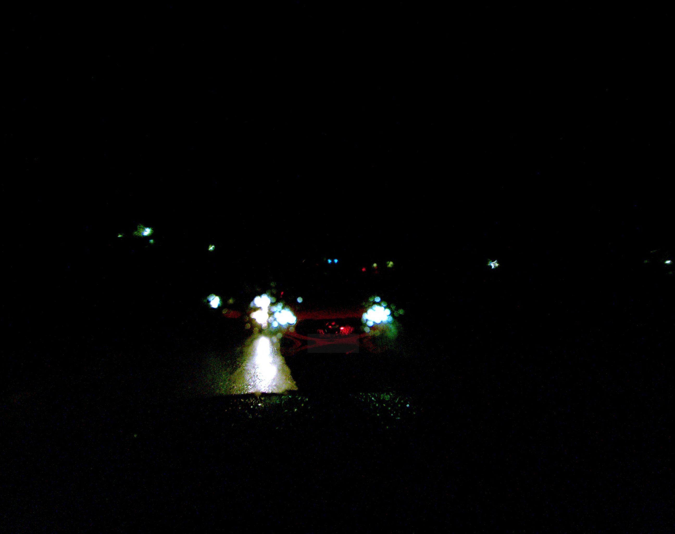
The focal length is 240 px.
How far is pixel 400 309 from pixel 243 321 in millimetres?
5639

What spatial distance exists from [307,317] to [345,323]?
58 cm

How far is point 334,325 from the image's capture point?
3295 millimetres

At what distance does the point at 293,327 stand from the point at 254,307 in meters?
2.91

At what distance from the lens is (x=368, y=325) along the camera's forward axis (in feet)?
11.0

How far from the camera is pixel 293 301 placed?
4364 mm

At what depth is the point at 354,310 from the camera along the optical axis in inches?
148

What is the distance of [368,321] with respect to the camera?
137 inches

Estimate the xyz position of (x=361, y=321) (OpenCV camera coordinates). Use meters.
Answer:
(0.32, 0.75, 3.40)

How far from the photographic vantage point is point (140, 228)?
194 ft

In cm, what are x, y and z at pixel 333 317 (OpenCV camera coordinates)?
(-8, 70, 347)

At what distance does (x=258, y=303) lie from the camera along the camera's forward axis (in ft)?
19.5

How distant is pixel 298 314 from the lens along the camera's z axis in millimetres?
3693

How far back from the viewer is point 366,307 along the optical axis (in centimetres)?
395

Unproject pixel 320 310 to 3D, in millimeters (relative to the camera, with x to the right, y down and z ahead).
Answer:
(-287, 635, 3720)
